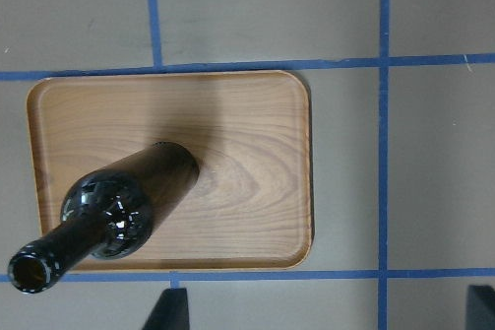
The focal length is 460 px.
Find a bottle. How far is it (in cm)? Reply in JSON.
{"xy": [112, 209], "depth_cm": 33.8}
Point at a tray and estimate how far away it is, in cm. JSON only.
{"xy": [241, 122], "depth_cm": 49.6}
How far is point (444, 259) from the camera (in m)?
0.514
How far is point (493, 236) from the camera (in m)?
0.507
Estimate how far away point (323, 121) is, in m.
0.494
